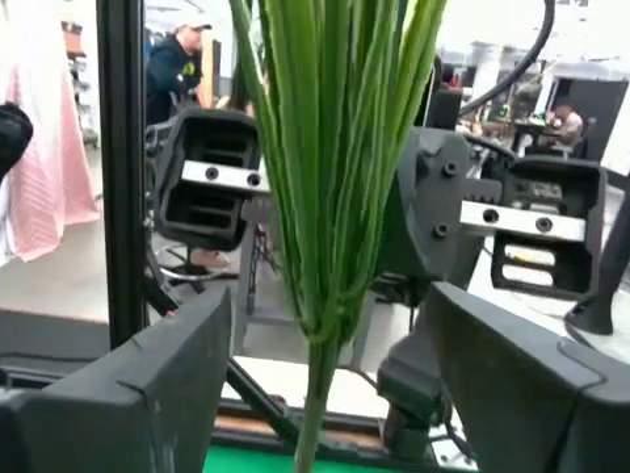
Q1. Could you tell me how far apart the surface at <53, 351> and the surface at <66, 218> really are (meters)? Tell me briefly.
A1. About 1.57 m apart.

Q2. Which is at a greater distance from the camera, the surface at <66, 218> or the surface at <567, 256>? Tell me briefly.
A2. The surface at <66, 218>.

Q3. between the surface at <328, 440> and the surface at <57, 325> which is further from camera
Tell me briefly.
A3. The surface at <57, 325>, I'd say.

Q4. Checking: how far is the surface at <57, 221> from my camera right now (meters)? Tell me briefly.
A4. Depth: 2.78 m.

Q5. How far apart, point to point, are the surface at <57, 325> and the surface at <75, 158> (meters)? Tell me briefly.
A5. 1.54 m

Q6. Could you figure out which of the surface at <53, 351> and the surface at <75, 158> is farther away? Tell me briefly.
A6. The surface at <75, 158>, I'd say.

